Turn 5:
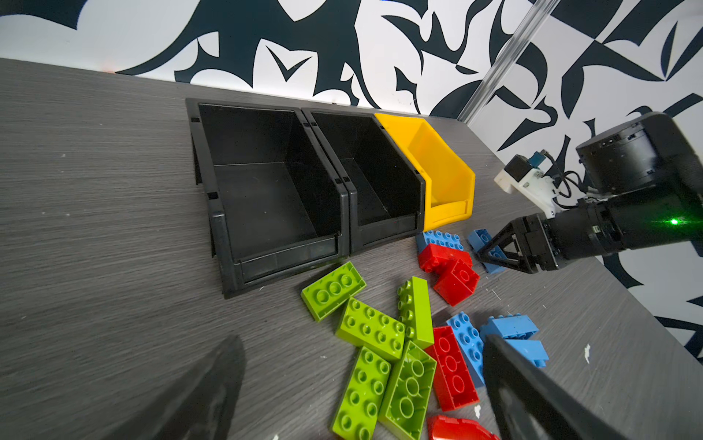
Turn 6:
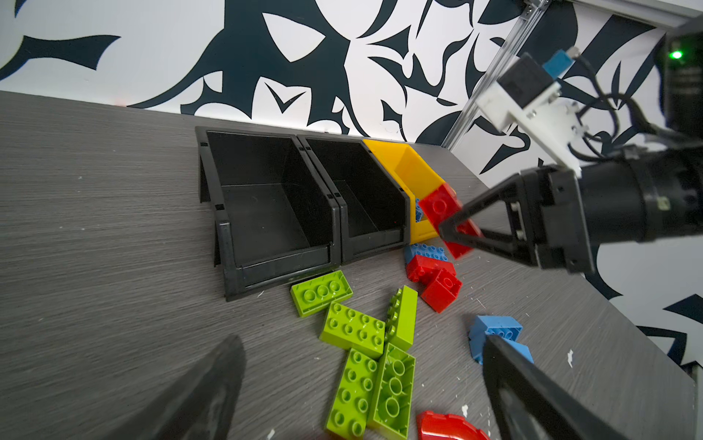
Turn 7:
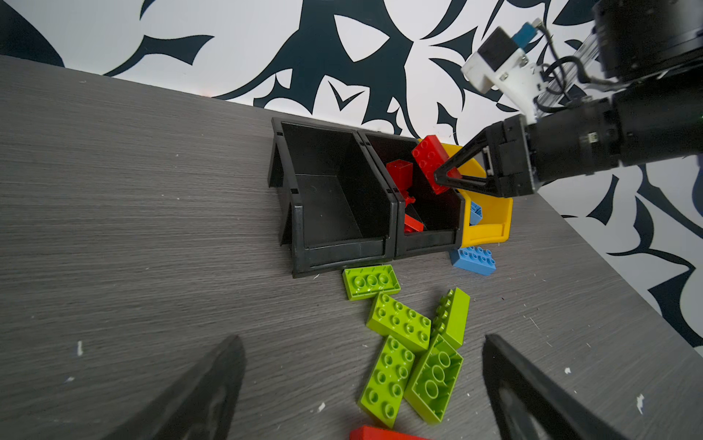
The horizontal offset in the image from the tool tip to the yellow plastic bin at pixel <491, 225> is 222 mm right.
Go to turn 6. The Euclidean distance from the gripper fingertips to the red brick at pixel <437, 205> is 174 mm.
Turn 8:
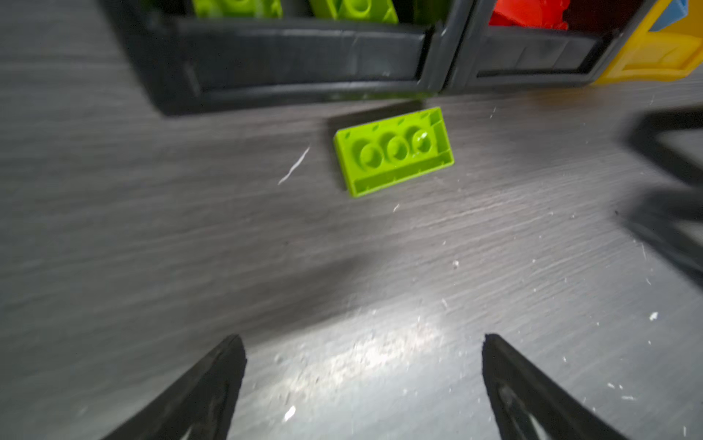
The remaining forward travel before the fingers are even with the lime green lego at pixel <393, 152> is 71 mm.
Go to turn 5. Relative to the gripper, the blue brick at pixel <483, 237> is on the right.
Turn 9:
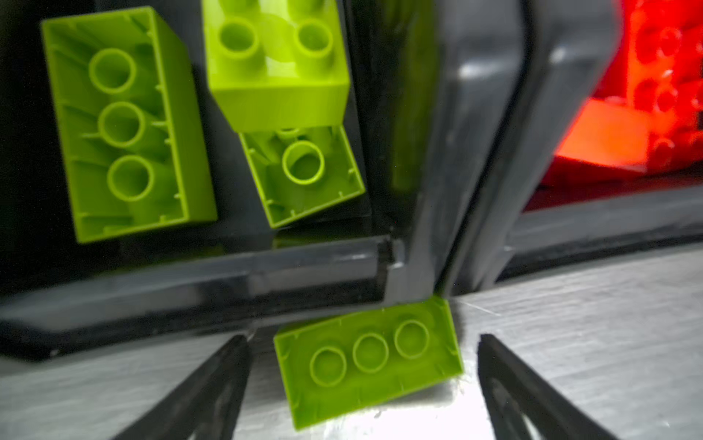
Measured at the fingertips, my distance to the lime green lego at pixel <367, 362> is 5 mm.
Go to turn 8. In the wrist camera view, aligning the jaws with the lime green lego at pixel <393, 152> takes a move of 21 mm right and 54 mm up.
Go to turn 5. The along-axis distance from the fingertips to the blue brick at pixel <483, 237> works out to 261 mm.
